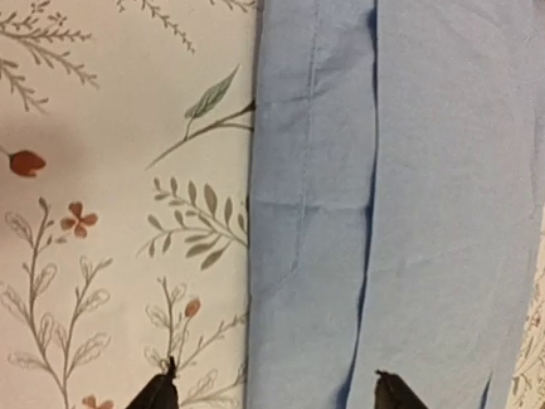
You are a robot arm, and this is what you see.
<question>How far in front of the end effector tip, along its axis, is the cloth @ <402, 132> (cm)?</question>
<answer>12.8 centimeters more.</answer>
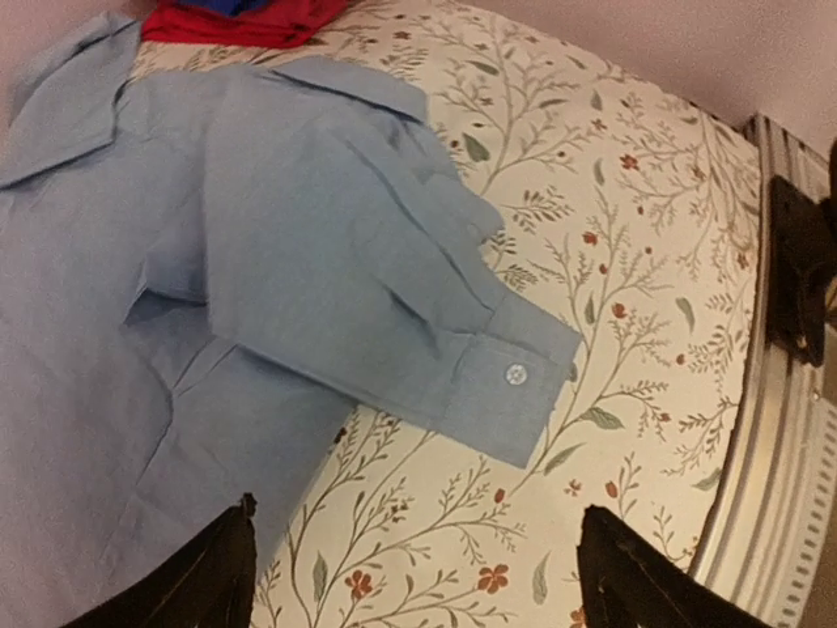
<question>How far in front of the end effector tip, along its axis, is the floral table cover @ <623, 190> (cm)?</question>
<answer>26.9 centimeters more.</answer>
